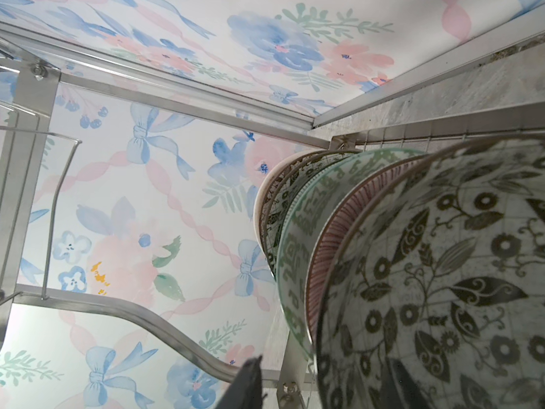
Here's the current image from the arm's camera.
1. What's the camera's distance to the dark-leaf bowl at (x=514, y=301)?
12.5 cm
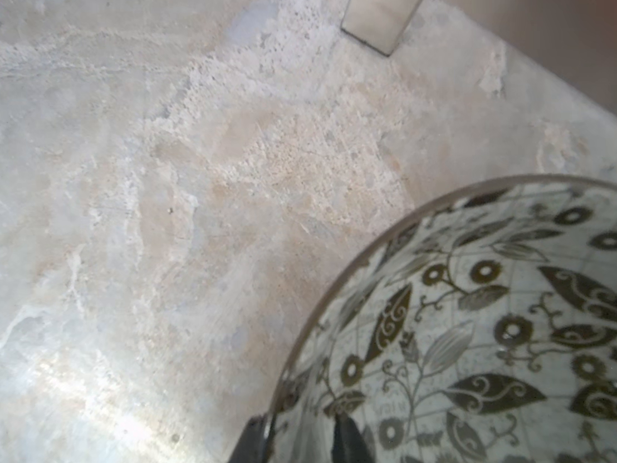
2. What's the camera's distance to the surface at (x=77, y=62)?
12.4 cm
